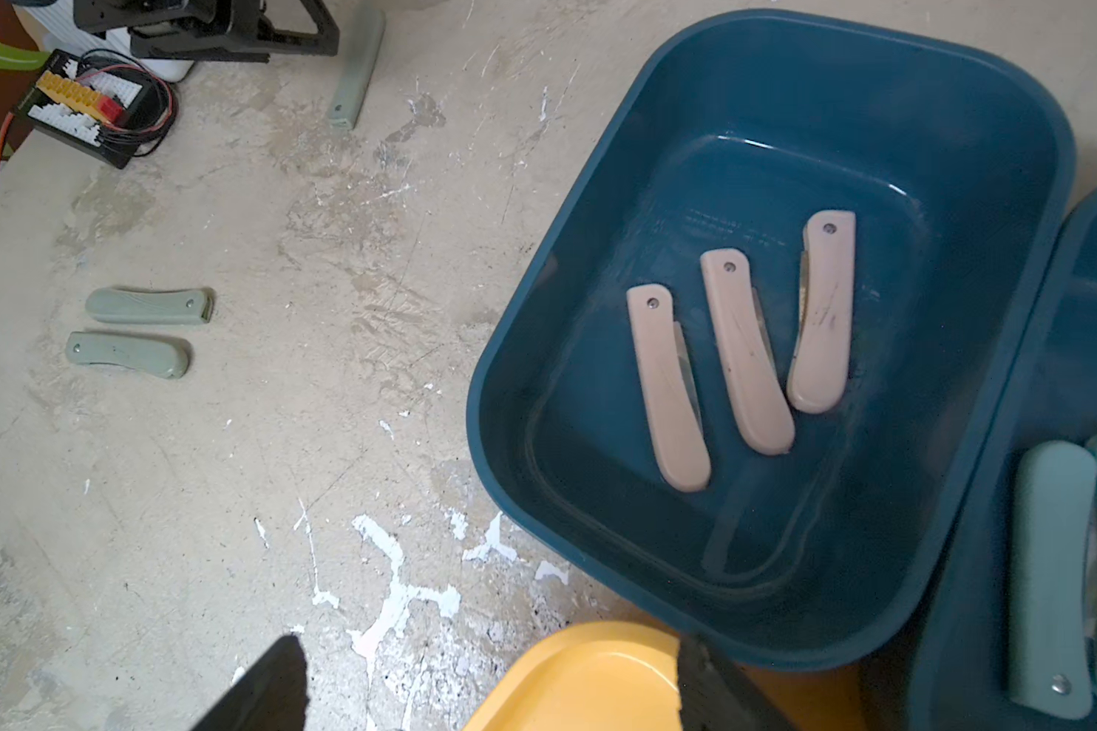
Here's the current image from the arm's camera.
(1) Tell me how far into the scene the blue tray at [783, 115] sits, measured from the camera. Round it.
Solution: 10 inches
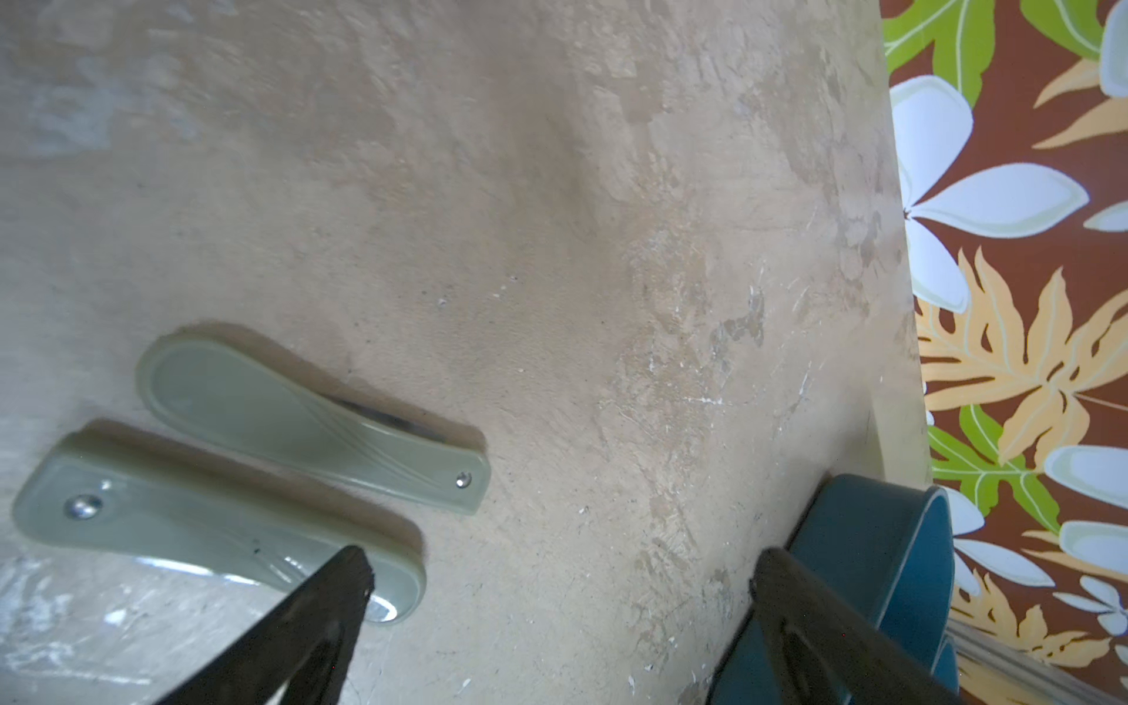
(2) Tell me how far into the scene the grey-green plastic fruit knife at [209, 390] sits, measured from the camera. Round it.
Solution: 4 inches
